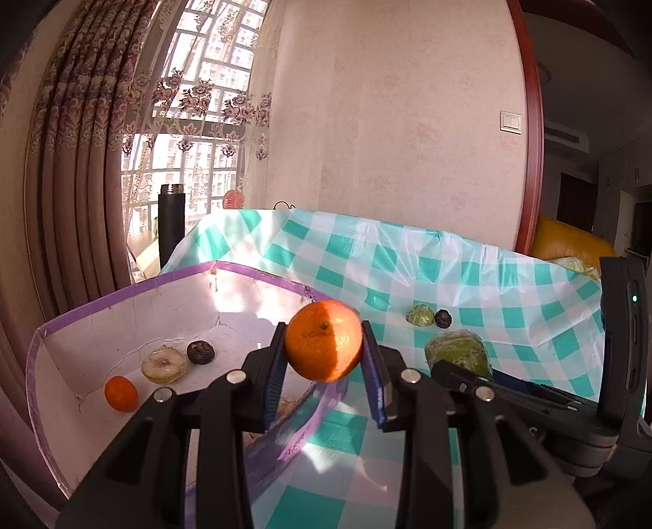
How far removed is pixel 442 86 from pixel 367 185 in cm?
60.2

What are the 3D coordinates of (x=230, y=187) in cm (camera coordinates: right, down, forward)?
(-49.1, -41.6, 119.4)

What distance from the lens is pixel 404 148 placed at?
0.970 metres

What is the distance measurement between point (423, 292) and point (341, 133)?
807mm

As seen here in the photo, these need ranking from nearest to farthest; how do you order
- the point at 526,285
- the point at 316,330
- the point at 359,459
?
the point at 316,330, the point at 359,459, the point at 526,285

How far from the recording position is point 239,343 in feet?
1.189

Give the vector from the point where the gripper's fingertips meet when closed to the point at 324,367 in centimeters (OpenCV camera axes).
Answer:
(0.0, 0.7, -3.1)

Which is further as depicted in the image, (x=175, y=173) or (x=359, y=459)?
(x=175, y=173)

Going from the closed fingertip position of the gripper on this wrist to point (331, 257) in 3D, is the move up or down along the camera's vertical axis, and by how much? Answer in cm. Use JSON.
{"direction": "up", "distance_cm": 5.8}

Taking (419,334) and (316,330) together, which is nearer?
(316,330)

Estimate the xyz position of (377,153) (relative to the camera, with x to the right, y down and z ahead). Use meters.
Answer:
(0.238, -0.524, 1.054)

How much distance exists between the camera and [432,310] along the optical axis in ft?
1.549

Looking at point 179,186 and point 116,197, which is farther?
point 116,197

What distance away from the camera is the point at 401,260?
584 millimetres

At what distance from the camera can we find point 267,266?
47.4cm

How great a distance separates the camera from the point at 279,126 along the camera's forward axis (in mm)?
1071

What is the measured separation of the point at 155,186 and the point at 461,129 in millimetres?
1324

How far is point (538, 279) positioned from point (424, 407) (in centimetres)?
66.1

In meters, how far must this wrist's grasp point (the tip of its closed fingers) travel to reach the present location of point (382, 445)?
0.193

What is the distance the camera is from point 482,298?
0.514 m

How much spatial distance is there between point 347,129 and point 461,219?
639 millimetres

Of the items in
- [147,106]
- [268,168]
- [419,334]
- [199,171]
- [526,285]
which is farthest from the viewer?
[268,168]

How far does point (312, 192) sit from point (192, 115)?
0.664 metres

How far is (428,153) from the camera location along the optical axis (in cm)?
91.1

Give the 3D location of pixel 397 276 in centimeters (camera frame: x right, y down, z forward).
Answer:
(17.0, 2.1, 58.0)

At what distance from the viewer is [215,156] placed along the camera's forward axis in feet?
3.457

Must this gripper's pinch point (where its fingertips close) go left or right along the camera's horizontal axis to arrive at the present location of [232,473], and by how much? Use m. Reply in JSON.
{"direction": "left", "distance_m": 0.021}
